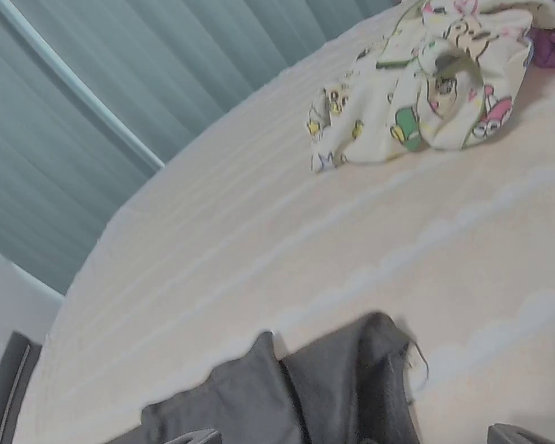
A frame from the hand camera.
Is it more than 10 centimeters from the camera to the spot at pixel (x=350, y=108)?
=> yes
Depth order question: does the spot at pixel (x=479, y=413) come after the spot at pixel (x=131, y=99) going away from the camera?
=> no
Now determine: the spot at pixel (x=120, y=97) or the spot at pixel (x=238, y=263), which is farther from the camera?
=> spot at pixel (x=120, y=97)
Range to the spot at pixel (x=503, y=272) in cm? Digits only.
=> 12.2
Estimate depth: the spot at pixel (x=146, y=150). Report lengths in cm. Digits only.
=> 161.9
